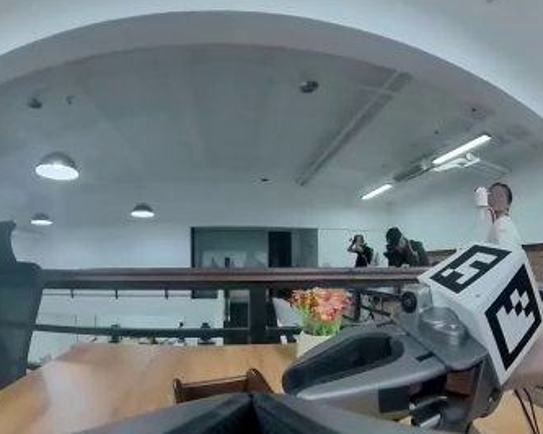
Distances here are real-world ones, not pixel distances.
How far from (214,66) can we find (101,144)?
284.6cm

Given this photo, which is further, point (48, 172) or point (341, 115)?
point (341, 115)

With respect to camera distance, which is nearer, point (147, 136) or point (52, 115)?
point (52, 115)

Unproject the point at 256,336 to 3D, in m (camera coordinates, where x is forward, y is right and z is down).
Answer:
(0.840, -0.051, 0.444)

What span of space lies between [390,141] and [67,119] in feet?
19.312

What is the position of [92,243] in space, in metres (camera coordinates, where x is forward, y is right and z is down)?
(5.820, -4.924, 0.537)

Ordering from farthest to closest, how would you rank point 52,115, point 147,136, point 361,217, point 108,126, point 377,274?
point 361,217 > point 147,136 > point 108,126 > point 52,115 > point 377,274

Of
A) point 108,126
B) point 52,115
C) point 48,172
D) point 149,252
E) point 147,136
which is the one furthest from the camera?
point 149,252

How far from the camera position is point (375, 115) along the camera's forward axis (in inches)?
161.24

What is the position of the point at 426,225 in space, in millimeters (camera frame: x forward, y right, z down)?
(6225, 4191, 92)

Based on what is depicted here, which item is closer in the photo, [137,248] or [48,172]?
[48,172]

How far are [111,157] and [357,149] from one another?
207.55 inches

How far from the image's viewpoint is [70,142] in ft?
12.939

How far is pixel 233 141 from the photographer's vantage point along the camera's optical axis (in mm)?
5017

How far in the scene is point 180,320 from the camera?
679.5 cm

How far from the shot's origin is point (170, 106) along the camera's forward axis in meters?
3.795

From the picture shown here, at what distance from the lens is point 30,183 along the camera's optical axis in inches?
181.45

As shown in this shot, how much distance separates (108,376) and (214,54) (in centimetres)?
350.5

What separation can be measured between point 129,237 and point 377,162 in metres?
6.576

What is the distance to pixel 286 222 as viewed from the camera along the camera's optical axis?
684.1 cm

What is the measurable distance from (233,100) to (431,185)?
17.688ft

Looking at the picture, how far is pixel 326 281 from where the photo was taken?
3.425 feet

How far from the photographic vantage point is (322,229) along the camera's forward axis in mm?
6848
